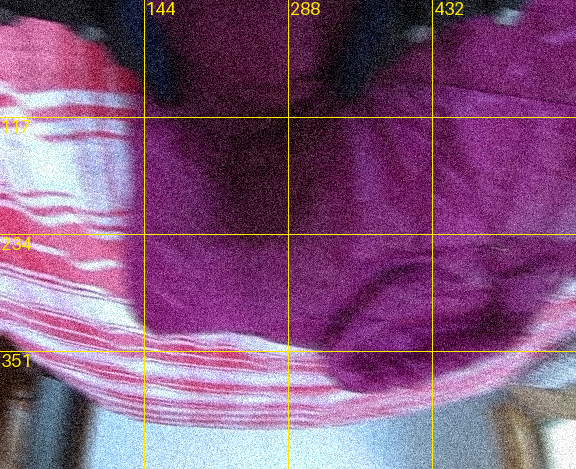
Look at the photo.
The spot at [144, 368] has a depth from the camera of 39.5 centimetres.
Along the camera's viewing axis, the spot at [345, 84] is 9.4 centimetres out.
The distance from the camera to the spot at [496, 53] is 9.8 centimetres.
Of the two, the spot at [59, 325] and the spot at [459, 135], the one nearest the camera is the spot at [459, 135].
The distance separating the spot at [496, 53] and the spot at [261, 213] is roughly 12.1 centimetres.
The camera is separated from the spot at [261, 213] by 12.0 centimetres.
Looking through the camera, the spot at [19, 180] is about 13.6 centimetres away.
